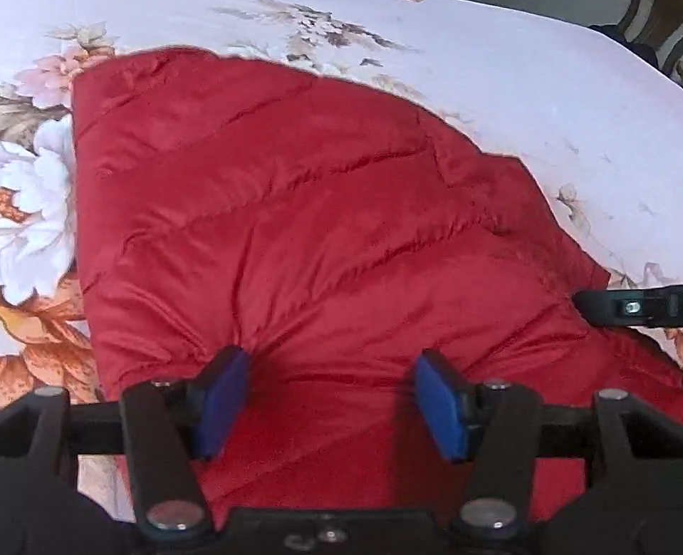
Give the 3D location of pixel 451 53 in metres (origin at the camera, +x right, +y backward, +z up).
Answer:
(0.114, -0.505, 0.228)

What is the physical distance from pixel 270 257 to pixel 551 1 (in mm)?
2754

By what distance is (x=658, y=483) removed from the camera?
0.208 feet

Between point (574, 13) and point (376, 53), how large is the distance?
2295mm

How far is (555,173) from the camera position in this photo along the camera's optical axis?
0.39 m

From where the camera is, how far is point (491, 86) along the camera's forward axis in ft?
1.55

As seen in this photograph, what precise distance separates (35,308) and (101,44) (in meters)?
0.26

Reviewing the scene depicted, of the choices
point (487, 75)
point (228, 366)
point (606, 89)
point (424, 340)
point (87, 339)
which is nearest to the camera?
point (228, 366)

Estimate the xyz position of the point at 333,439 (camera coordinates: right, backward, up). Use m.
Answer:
(-0.002, -0.144, -0.045)

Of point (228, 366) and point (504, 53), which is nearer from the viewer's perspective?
point (228, 366)

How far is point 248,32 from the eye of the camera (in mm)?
426

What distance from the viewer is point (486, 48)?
545mm

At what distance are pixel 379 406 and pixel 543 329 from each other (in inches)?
2.42

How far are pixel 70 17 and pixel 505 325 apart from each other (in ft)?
1.42

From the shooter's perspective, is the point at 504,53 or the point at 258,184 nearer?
the point at 258,184

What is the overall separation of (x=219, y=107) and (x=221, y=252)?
74 mm

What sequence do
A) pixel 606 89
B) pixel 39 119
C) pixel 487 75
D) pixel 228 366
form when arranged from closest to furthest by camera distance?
1. pixel 228 366
2. pixel 39 119
3. pixel 487 75
4. pixel 606 89

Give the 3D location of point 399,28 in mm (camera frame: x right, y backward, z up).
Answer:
(62, -519, 261)

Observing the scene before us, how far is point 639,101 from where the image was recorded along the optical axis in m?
0.59

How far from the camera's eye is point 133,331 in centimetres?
15.8

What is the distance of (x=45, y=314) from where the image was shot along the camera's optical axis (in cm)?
20.1

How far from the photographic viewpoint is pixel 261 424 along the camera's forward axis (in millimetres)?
145

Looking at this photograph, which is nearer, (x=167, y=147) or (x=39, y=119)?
(x=167, y=147)
